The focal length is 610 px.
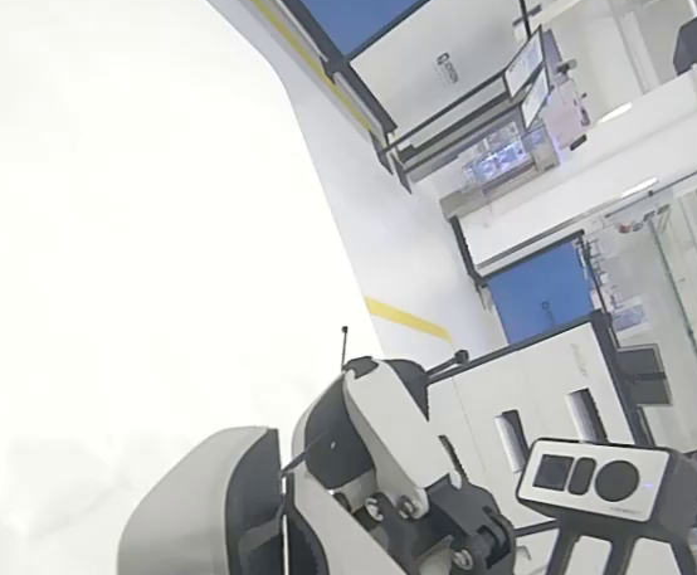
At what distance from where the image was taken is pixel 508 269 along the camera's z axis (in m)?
3.94

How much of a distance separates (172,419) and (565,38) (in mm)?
4212

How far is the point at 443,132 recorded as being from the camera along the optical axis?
3801mm

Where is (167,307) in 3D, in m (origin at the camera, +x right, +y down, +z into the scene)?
(-0.103, 0.010, 0.335)

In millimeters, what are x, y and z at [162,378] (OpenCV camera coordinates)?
(-98, 45, 301)

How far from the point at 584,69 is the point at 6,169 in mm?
4181

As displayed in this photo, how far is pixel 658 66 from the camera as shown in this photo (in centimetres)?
390.7

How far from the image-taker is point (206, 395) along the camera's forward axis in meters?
0.33

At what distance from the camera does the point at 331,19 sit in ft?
9.63

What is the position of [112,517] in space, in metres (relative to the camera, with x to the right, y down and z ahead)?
(-0.099, 0.094, 0.221)

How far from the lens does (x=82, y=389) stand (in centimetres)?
24.4

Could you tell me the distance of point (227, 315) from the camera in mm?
394

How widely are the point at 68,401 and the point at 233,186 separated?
287mm

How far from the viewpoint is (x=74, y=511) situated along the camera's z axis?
0.21 m

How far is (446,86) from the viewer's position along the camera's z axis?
12.812 feet

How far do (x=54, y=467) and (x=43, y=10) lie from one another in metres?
0.27

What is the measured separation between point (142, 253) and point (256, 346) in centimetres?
10.7
